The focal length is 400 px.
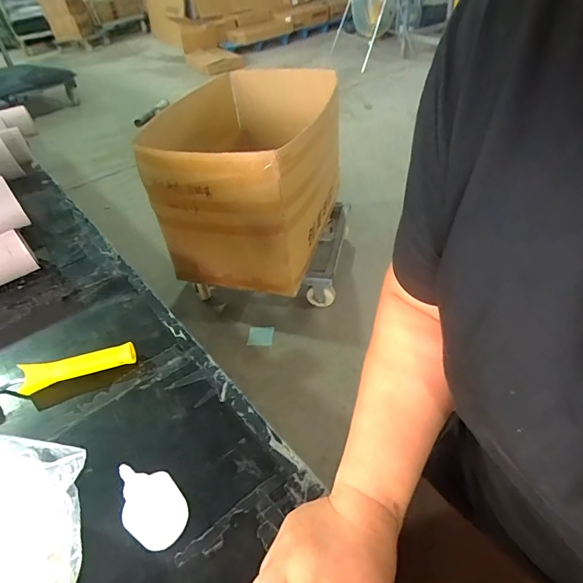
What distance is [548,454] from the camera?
0.205 m

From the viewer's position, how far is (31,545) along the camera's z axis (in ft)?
1.104

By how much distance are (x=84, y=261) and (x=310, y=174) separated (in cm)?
90.0

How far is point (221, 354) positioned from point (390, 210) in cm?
115.9

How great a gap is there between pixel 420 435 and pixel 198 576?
0.224 m

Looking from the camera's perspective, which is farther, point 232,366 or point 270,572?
point 232,366

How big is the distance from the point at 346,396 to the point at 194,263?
78.9 cm

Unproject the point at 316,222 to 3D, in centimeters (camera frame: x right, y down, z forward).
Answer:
(10.2, -28.0, 163.3)

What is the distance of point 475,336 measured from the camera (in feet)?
0.783

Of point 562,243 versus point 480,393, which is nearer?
point 562,243

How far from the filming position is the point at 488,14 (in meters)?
0.202

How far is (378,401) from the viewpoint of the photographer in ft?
1.131

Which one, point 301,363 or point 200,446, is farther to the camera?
point 301,363

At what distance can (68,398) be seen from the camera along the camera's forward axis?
49.0 cm

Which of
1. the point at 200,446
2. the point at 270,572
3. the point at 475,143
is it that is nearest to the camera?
the point at 475,143

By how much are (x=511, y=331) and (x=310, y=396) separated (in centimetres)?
131.3

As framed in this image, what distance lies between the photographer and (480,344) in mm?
237

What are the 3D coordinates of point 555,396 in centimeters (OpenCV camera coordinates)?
(13.5, 5.3, 20.4)

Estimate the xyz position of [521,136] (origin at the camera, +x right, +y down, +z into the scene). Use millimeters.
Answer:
(112, -76, 195)

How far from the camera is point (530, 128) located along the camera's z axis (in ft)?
0.628

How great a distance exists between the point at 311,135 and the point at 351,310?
93.8 cm

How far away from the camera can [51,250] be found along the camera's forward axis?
0.738 meters

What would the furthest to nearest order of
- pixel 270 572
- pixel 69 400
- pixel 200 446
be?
pixel 69 400
pixel 200 446
pixel 270 572
